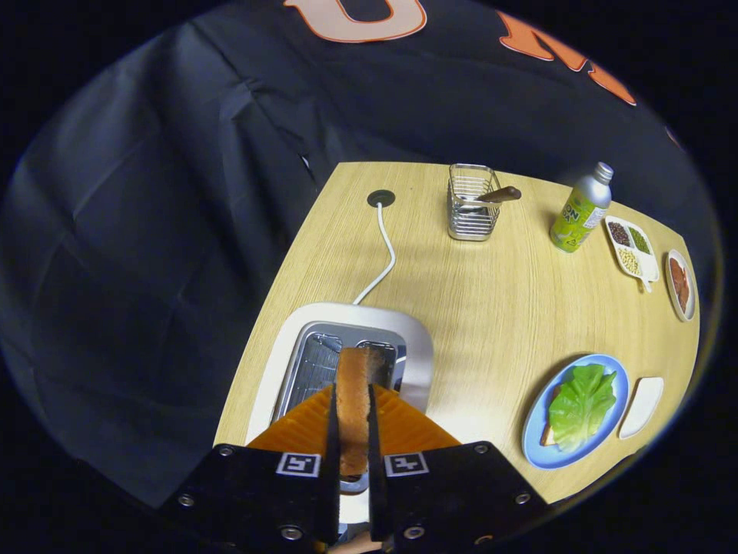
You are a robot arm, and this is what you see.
Which is nearer to the camera, would you say: the toaster at (417, 346) or the tabletop at (509, 308)? Reply in plain English.
Answer: Between the tabletop at (509, 308) and the toaster at (417, 346), the nearer to the camera turns out to be the toaster.
What depth does the camera see the spot at (514, 425) at? Give it in inches. Reply in plain English.
Answer: The depth at the spot at (514, 425) is 9.1 in.
How far away does the spot at (201, 322) sit from the point where this was shot? Give it in inches. Reply in plain English.
Answer: The distance from the camera to the spot at (201, 322) is 24.5 in.
Report the depth value at the spot at (404, 405). Give it in inches. Reply in plain English.
Answer: In camera coordinates, the spot at (404, 405) has a depth of 4.4 in.
Estimate the distance between the camera and the spot at (382, 180). Give it in inches. Reply in plain English.
Answer: In this image, the depth of the spot at (382, 180) is roughly 20.9 in.
